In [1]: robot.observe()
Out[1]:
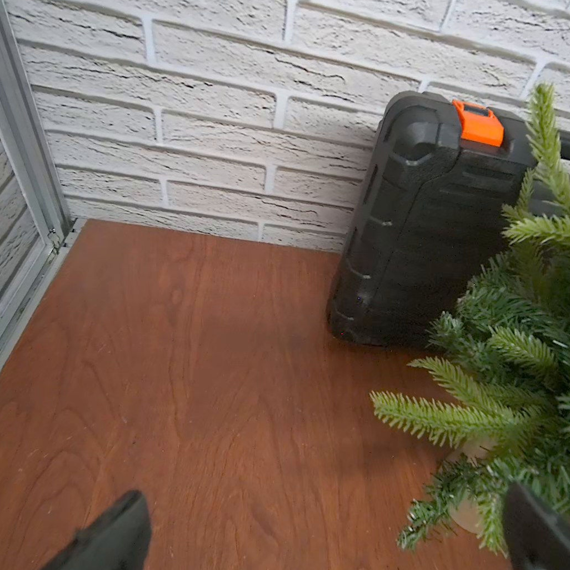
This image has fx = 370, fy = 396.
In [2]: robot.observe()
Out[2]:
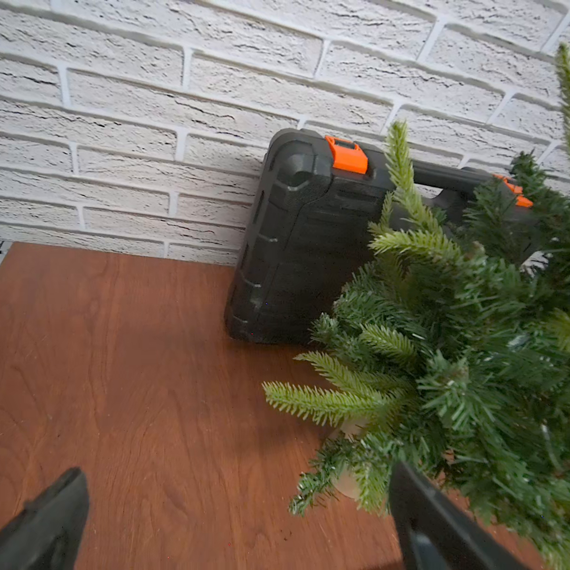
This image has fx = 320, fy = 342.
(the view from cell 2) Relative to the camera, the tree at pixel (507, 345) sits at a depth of 21.4 centimetres.
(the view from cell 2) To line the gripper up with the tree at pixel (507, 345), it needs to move 17.9 centimetres to the right.
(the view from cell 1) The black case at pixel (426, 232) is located 28.7 centimetres from the end effector's fingertips.
